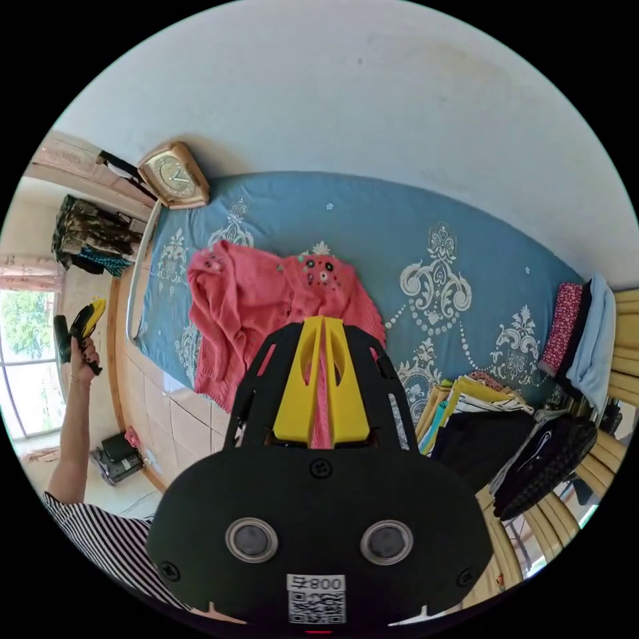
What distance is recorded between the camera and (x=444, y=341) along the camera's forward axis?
50.5cm

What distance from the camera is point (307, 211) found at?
58.4cm

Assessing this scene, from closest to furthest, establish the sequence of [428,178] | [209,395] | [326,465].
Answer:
[326,465], [428,178], [209,395]

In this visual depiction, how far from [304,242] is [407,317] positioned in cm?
41.0

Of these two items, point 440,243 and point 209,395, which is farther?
point 209,395

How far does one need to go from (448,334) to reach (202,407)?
1947 millimetres

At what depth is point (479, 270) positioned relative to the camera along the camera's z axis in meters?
0.466

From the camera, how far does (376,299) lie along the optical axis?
551 millimetres

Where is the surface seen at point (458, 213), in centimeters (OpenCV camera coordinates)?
(47.0, -38.3, 47.1)

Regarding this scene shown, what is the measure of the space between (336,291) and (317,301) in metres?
0.061

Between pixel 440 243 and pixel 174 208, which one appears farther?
pixel 174 208

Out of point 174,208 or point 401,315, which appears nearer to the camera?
point 401,315

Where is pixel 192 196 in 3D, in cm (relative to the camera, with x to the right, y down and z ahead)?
(-63.4, -62.7, 65.1)

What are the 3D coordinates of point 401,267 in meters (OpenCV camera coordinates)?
(0.245, -0.178, 0.528)

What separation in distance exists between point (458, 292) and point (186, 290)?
1.079 m

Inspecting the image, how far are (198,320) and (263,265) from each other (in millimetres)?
356

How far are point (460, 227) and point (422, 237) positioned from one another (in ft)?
0.517

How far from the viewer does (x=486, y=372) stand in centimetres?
47.0

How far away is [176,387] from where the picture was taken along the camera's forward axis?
1.527m

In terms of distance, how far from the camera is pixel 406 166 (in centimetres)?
41.8

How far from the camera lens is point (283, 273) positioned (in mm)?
599

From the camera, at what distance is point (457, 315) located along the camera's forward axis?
0.493m

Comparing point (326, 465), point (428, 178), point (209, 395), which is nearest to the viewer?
point (326, 465)
